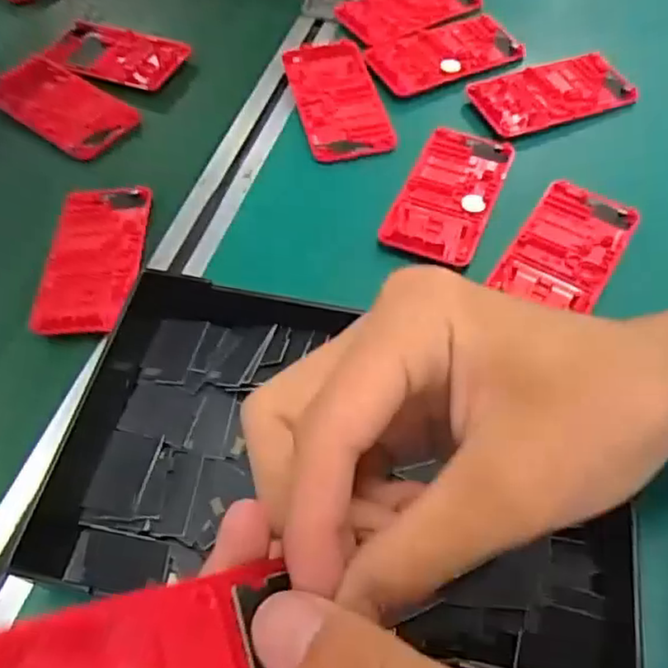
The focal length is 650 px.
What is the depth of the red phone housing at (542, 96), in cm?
48.9
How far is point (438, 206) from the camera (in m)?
0.430
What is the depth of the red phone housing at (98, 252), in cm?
41.9
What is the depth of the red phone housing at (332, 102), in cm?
49.0
